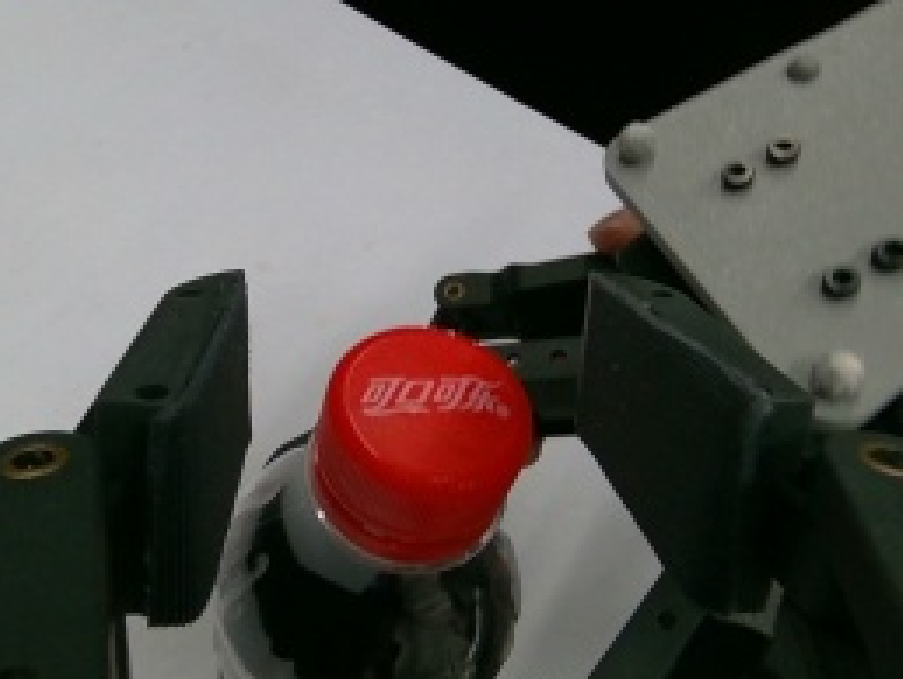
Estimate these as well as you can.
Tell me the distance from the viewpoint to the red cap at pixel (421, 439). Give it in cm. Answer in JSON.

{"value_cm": 10.2}

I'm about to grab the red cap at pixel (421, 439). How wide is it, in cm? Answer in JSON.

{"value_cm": 2.8}

